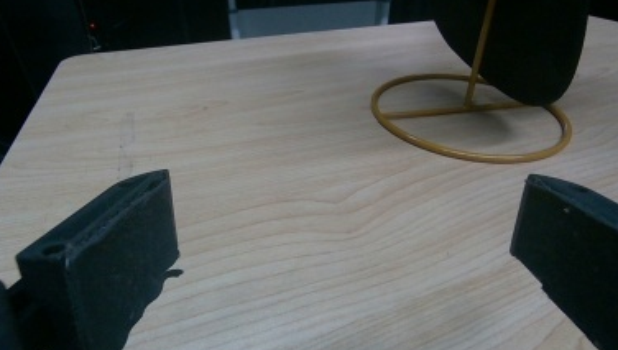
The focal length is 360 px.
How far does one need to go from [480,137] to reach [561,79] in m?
0.064

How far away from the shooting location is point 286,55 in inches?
16.99

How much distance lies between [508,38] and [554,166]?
0.095 metres

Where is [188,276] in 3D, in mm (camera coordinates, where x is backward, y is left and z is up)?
(-170, 58, -49)

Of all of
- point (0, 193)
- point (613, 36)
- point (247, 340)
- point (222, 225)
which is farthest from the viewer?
point (613, 36)

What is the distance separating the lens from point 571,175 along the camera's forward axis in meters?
0.232

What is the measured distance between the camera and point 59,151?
26.1 cm

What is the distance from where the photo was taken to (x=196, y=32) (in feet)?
4.995

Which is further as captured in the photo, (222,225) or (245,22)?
(245,22)

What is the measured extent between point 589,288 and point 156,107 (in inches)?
12.73

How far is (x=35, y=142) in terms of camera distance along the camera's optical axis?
272 mm

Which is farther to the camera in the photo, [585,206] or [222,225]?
[222,225]

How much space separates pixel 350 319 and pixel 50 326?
4.55 inches

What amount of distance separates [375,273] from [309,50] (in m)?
0.345

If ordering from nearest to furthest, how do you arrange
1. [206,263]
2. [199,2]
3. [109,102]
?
[206,263]
[109,102]
[199,2]

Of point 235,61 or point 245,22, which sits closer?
point 235,61

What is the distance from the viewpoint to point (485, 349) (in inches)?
5.52

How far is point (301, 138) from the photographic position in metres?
0.272

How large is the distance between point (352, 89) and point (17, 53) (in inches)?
48.51

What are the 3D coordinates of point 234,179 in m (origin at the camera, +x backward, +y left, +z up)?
(-0.231, 0.048, -0.003)

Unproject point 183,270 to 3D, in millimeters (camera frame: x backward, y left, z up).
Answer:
(-173, 61, -46)

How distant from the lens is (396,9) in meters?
2.265

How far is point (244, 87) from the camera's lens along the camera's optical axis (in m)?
0.352
